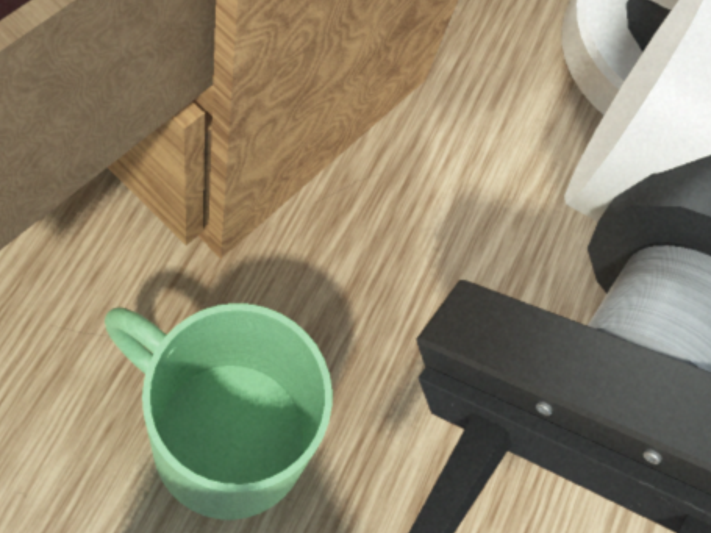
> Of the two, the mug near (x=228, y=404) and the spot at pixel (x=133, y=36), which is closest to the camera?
The spot at pixel (x=133, y=36).
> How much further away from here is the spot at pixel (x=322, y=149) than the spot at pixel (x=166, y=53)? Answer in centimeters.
Approx. 18.6 centimetres.
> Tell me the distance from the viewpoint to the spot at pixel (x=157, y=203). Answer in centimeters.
Approx. 49.5 centimetres.
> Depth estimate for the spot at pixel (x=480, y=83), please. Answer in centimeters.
Approx. 59.0 centimetres.
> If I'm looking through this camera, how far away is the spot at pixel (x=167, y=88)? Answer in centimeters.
Approx. 35.4 centimetres.
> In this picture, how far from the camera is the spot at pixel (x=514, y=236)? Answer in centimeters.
Approx. 55.5 centimetres.
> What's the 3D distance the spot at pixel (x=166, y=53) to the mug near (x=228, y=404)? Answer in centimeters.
Approx. 21.6 centimetres.
